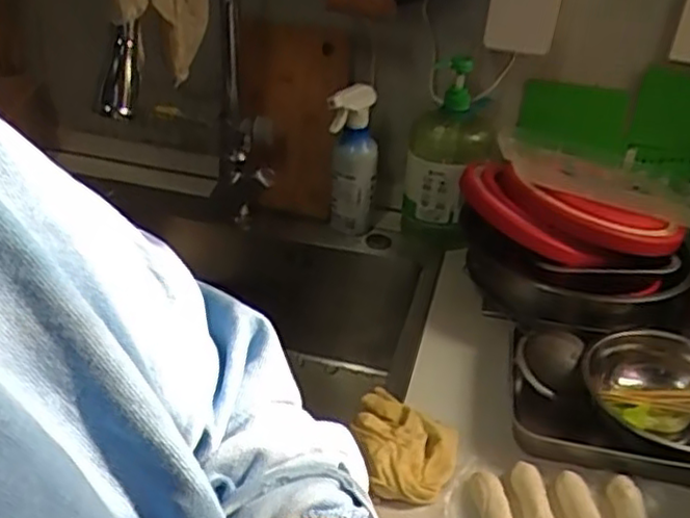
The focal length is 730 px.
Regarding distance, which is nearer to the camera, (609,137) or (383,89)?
(609,137)

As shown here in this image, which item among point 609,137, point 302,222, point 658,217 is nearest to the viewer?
point 658,217

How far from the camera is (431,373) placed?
38.05 inches

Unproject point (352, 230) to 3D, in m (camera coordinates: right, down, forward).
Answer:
(0.012, -0.044, 1.115)

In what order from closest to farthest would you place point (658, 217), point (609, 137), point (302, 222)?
point (658, 217) → point (609, 137) → point (302, 222)

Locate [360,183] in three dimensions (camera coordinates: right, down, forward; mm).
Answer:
(22, -111, 1070)

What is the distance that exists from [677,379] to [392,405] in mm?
322

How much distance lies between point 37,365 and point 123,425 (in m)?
0.031

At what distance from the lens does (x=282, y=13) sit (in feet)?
3.541

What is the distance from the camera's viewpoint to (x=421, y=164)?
1049 mm

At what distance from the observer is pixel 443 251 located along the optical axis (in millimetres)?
1089

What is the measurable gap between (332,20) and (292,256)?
1.157 ft

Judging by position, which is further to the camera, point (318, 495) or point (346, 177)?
point (346, 177)

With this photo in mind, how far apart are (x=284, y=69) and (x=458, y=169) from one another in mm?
325

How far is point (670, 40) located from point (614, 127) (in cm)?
12.7

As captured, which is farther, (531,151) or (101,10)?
(101,10)

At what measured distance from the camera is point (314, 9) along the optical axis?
104.3 cm

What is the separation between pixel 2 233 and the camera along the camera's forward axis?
19.6cm

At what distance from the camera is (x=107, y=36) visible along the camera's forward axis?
3.794 feet

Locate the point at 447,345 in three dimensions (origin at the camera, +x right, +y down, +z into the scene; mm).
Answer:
(132, 112, 938)

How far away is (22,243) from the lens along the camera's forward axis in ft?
0.652

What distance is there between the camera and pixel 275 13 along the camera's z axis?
1.086 meters

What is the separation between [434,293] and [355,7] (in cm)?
41.3
